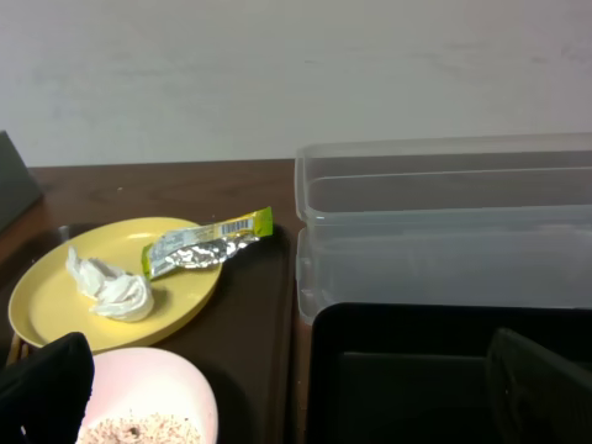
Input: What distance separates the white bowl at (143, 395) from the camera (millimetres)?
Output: 253
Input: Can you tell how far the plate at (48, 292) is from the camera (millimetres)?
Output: 353
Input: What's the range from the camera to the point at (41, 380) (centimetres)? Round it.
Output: 8
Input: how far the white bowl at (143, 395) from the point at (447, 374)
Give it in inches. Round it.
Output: 8
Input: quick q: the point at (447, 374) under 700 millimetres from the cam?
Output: Yes.
